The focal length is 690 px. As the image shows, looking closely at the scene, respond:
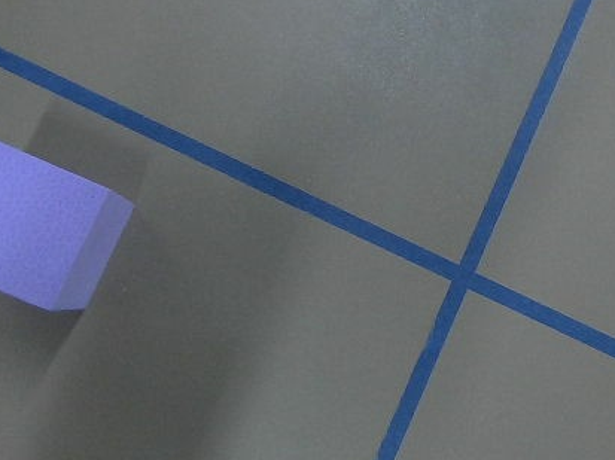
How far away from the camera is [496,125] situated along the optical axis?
15.58 inches

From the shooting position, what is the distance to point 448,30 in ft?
1.308

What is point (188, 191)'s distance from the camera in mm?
384

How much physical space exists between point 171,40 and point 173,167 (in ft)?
0.239

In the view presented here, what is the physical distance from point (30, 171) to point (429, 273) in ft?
0.698

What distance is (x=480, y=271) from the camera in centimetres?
38.9

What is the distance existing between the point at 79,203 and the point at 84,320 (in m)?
0.083

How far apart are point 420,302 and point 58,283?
0.188 m

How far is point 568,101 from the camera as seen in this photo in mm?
399

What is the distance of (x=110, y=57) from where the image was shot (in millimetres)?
387

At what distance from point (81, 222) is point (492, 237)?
0.724ft

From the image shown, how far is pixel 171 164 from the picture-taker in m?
0.384

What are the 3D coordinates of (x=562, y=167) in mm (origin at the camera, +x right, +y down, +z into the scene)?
(150, -37, 396)

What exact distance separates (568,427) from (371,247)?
149 mm

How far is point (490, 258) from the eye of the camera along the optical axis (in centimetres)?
39.0

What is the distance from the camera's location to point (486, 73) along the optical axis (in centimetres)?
39.8

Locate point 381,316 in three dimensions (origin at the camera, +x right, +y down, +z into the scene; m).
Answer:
(0.042, 0.048, 0.384)

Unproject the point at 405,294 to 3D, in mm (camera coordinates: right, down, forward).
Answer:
(55, 36, 386)

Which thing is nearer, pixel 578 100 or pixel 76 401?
pixel 76 401
